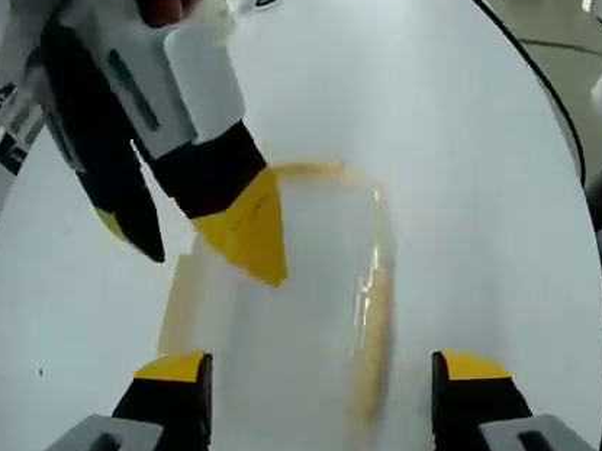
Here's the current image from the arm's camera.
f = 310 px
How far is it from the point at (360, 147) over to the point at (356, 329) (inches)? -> 6 in
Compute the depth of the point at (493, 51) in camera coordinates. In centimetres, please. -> 26 cm
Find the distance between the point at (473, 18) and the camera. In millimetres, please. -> 295 mm
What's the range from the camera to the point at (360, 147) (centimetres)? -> 26 cm
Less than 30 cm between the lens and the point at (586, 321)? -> yes
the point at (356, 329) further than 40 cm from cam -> no
